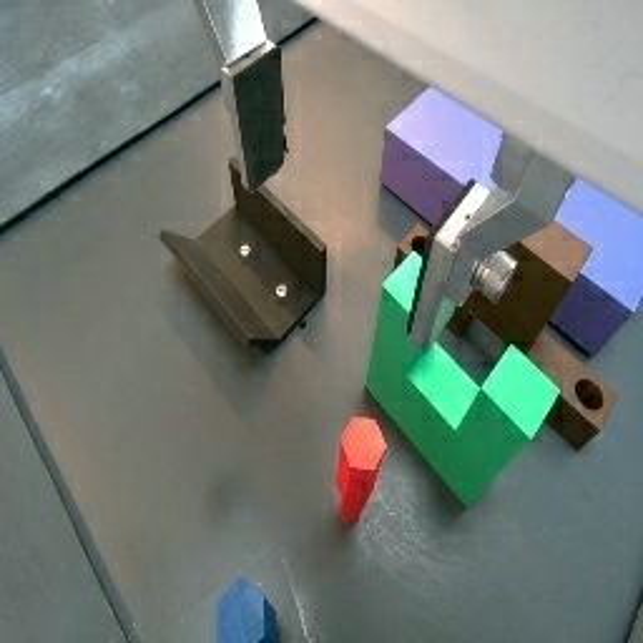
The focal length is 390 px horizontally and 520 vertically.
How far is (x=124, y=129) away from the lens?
440mm

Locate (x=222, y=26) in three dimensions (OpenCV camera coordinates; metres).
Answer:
(-0.029, -0.069, 0.121)

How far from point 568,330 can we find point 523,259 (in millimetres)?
112

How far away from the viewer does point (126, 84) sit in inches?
17.23

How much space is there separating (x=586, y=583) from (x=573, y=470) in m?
0.057

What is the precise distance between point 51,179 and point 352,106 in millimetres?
339

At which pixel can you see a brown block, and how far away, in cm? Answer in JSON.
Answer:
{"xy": [538, 277], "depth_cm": 24.8}

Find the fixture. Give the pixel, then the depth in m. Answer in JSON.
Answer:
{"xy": [254, 272], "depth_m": 0.357}

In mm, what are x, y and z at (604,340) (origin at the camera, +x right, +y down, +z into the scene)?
(228, 11, 305)

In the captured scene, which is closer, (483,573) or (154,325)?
(483,573)

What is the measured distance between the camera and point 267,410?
12.10 inches

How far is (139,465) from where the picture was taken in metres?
0.289

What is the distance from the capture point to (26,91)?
388 mm

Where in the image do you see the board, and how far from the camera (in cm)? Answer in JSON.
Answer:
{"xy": [448, 146], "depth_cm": 35.7}

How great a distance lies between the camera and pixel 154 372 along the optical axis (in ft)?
1.054

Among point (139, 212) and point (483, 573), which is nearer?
point (483, 573)

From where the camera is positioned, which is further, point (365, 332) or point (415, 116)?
point (415, 116)

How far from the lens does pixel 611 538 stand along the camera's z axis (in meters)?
0.265

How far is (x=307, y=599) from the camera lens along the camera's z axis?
0.252 meters

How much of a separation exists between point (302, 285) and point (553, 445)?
8.72 inches
